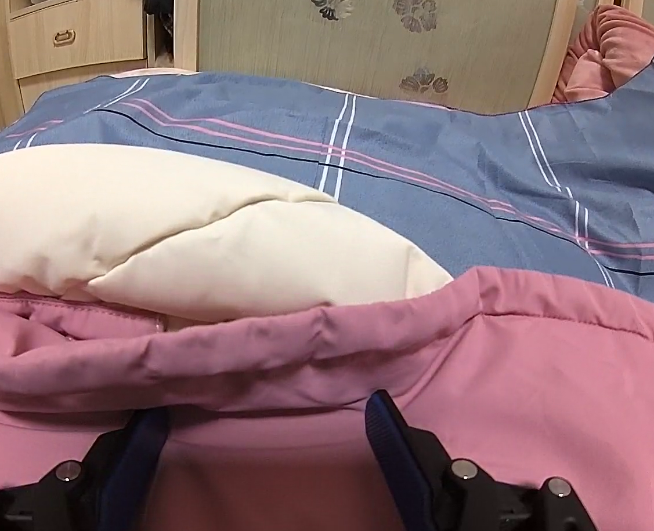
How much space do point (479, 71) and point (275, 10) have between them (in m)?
0.434

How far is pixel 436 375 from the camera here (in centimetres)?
13.3

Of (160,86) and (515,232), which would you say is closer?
(515,232)

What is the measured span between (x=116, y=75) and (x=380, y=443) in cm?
74.0

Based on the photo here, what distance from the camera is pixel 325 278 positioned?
0.118 metres

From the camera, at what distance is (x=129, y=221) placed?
0.343 ft

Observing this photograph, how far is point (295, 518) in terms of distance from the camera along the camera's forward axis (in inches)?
3.58

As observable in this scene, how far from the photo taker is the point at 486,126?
0.505 metres

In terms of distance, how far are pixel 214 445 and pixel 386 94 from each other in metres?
0.754

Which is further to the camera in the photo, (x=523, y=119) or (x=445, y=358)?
(x=523, y=119)

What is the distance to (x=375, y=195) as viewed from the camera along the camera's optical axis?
0.288m

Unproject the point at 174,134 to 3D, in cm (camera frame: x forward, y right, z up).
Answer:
(29.9, -13.7, 12.7)

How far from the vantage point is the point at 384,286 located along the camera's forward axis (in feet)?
0.416

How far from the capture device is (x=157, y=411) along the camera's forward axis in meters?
0.094

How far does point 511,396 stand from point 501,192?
0.299 m

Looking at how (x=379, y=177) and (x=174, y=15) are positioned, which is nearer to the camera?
(x=379, y=177)

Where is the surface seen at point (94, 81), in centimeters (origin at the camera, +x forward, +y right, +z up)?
(47.4, -38.5, 34.6)

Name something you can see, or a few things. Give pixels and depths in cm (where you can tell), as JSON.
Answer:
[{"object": "pale wooden wardrobe", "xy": [367, 19], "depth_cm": 59.2}, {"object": "pink pillow", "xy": [616, 43]}]
